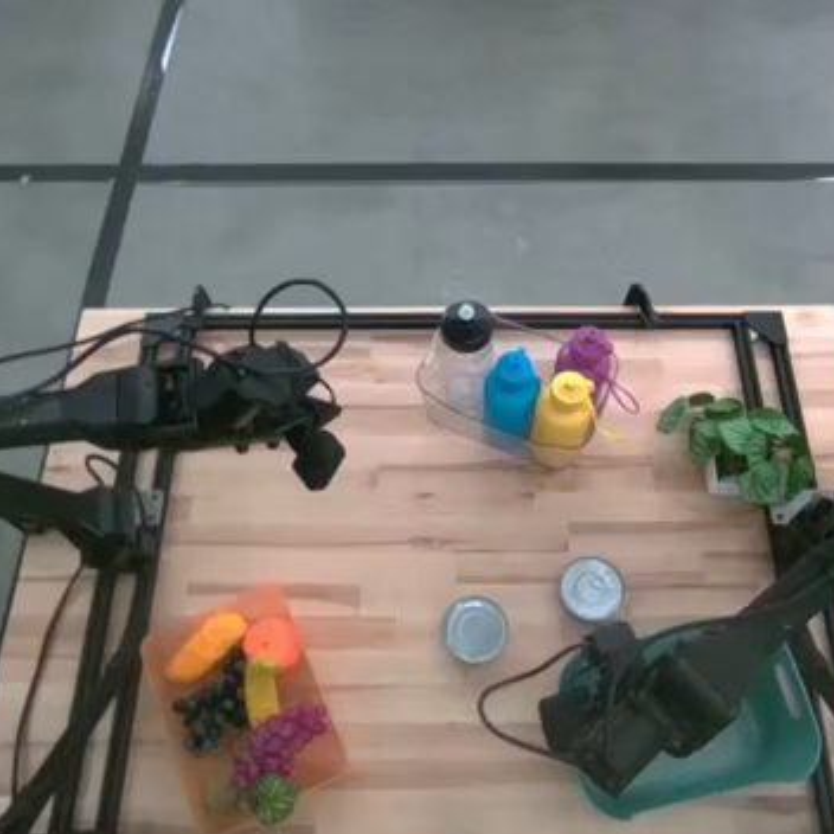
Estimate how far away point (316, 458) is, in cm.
78.8
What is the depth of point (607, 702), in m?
0.794
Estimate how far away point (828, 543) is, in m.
0.628
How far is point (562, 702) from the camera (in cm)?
79.1
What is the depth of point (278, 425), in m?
0.801
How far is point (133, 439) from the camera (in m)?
0.688
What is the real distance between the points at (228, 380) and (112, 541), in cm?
35.1
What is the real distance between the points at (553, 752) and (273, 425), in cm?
44.9
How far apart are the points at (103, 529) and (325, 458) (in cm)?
30.6
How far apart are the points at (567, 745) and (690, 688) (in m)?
0.183
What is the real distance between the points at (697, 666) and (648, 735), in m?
0.082
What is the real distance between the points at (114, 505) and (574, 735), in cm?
59.4
